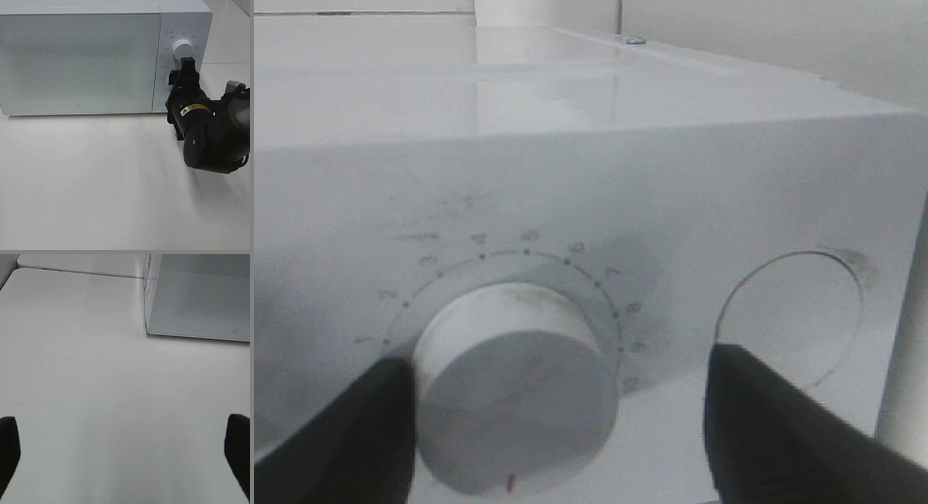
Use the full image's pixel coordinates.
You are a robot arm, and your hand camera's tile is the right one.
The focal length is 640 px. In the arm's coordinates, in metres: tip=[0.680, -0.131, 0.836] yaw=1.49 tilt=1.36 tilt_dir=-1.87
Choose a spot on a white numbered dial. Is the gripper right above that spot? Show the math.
White numbered dial: at (511, 385)
Spot straight below the gripper: (544, 399)
Gap right in the image ≈ 0.008 m (measured in the arm's xy plane; from this camera angle, the point appears left of the landing spot)
Gap up in the image ≈ 0.007 m
Image right, in the arm's axes = (cos(yaw), sin(yaw)) = (cos(1.49), sin(1.49)) = (0.081, 0.997)
Image up, in the arm's axes = (-sin(yaw), cos(yaw)) = (-0.997, 0.081)
Move = gap right × image right + gap up × image up = 0.008 × (0.081, 0.997) + 0.007 × (-0.997, 0.081) = (-0.006, 0.009) m
New position = tip + move = (0.680, -0.131) + (-0.006, 0.009) = (0.674, -0.122) m
Distance to move = √((-0.006)² + 0.009²) = 0.011 m
Lined up (within 0.02 m)? 0.011 < 0.02, so yes
